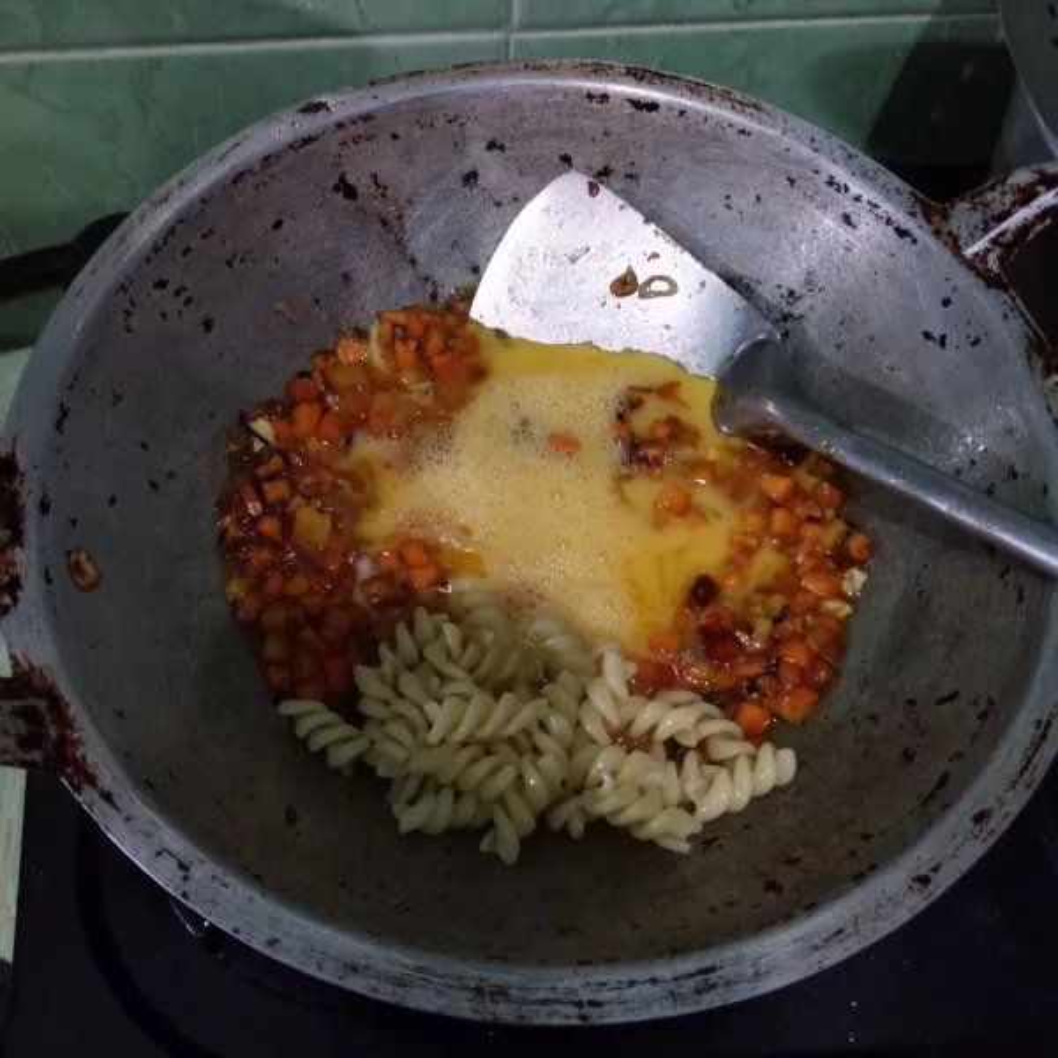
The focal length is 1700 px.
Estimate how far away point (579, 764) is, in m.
0.489
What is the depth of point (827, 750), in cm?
50.1
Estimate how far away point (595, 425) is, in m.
0.546
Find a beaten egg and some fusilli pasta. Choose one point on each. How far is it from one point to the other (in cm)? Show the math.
Beaten egg: pixel (559, 494), depth ≈ 53.7 cm
Fusilli pasta: pixel (535, 734), depth ≈ 49.1 cm
Gap across the image ≈ 7.1 cm
Depth gap = 53.7 - 49.1 = 4.6 cm
Distance = √(gap across the image² + depth gap²) = √(7.1² + 4.6²) = 8.5 cm
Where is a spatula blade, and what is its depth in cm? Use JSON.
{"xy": [584, 275], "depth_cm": 54.5}
